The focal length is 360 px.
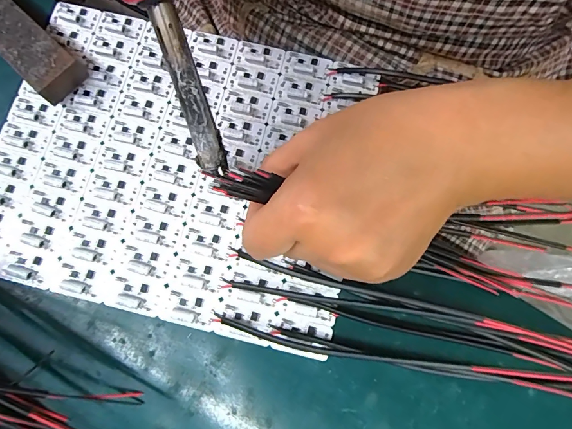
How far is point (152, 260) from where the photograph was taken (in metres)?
0.226

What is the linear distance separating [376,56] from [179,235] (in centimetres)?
19.1

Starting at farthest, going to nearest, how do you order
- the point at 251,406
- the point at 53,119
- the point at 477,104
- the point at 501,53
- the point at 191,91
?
the point at 501,53 > the point at 53,119 > the point at 251,406 > the point at 191,91 > the point at 477,104

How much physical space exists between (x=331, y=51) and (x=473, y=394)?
246 mm

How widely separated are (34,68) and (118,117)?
2.20 inches

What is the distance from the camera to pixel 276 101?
25.1 centimetres

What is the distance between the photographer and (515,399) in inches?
8.96

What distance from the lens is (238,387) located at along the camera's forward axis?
8.58 inches

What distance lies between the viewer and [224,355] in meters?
0.220

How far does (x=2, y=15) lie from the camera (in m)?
0.225

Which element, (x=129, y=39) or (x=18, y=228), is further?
(x=129, y=39)

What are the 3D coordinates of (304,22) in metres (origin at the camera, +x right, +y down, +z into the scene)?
(0.014, -0.155, 0.285)

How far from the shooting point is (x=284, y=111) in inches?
9.83

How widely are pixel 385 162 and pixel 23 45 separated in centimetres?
23.8

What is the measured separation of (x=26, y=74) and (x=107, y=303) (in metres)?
0.153

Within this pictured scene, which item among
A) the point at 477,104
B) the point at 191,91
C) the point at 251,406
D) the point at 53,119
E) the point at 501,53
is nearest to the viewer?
the point at 477,104

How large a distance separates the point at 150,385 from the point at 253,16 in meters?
0.277

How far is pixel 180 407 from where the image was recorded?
8.41 inches

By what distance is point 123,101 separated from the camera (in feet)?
0.800

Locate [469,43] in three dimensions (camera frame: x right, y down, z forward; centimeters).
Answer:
(12.8, -12.0, 25.4)

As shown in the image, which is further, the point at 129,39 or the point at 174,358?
the point at 129,39

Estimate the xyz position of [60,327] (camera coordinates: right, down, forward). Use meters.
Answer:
(-0.138, 0.069, 0.218)

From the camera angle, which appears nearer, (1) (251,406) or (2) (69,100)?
(1) (251,406)
